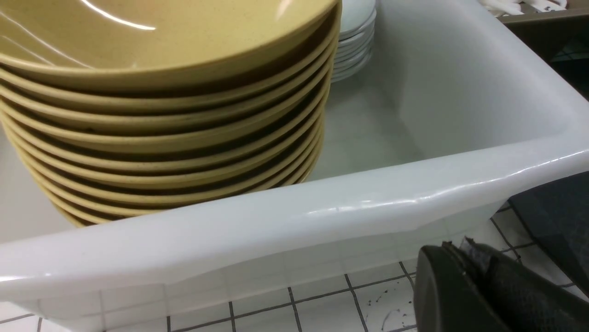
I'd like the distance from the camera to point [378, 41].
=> 0.482 meters.
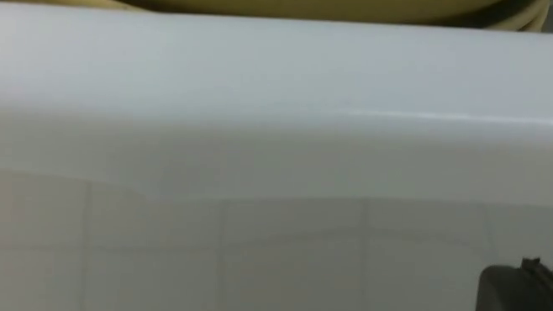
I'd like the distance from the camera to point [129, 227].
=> 0.176 meters.
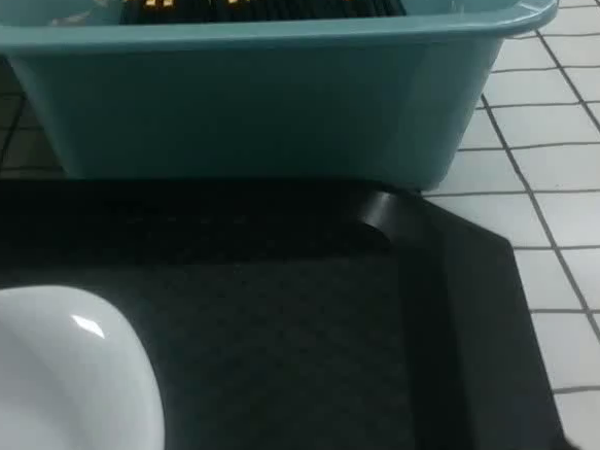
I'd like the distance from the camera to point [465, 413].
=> 0.268 meters.
